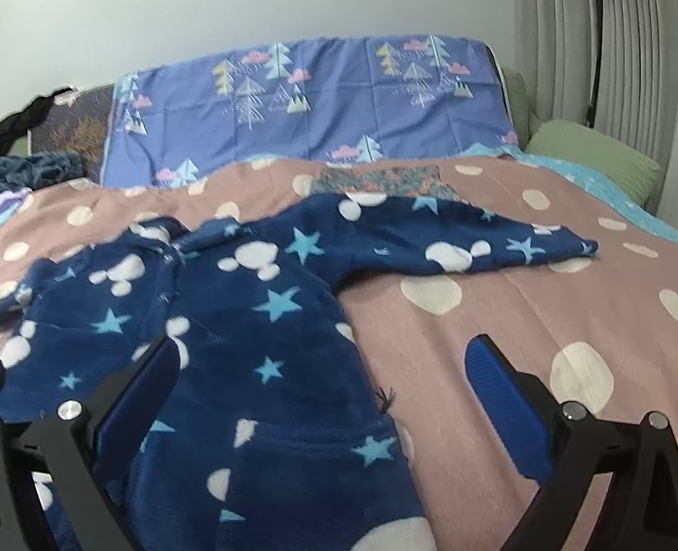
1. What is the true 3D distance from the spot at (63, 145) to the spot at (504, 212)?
152.0 cm
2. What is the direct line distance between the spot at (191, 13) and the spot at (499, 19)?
135.9 cm
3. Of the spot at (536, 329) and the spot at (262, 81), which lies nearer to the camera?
the spot at (536, 329)
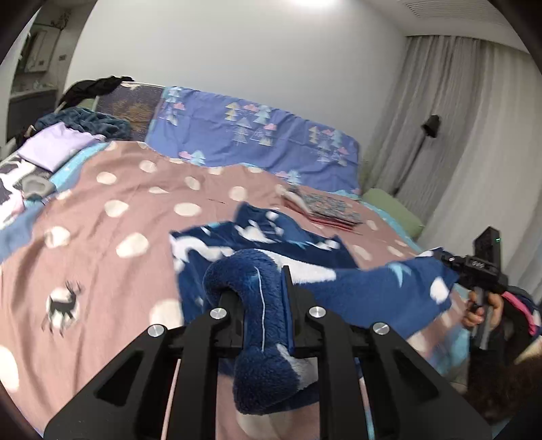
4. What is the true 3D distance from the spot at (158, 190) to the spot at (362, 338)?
68.5 cm
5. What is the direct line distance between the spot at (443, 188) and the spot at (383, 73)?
120.8 cm
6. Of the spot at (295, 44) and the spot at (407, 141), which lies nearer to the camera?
the spot at (295, 44)
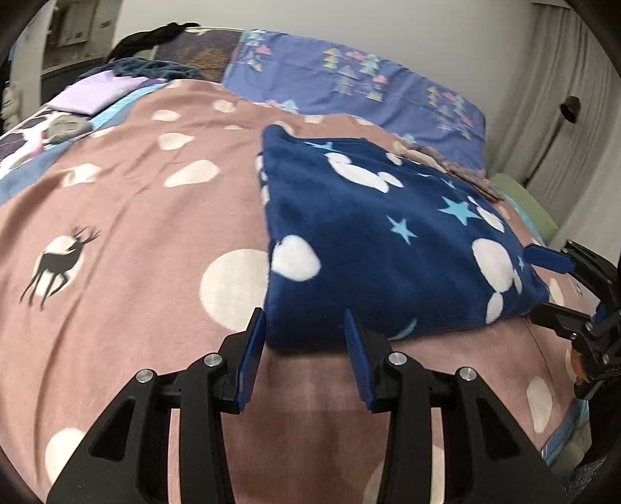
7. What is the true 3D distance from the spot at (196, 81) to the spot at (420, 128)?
105.5 cm
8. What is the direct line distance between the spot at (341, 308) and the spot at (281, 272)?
3.8 cm
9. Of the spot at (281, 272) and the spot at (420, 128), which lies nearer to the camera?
the spot at (281, 272)
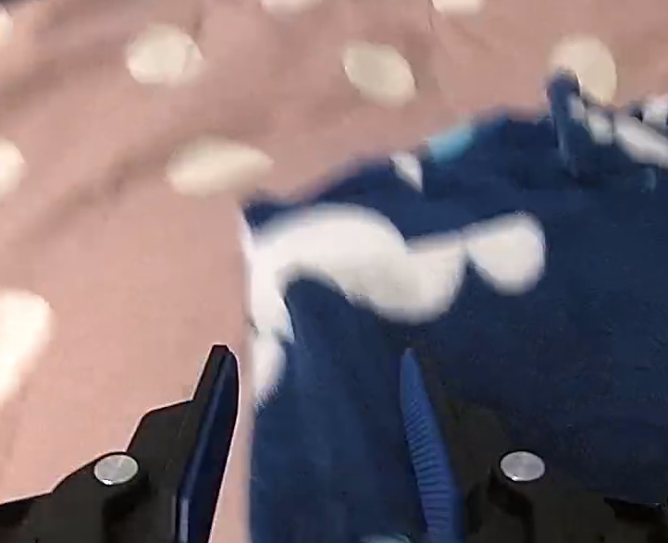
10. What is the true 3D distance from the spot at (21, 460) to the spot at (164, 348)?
8.2 cm
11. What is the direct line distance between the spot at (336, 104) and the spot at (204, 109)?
10.6 cm
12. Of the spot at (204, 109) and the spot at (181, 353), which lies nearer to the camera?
the spot at (181, 353)
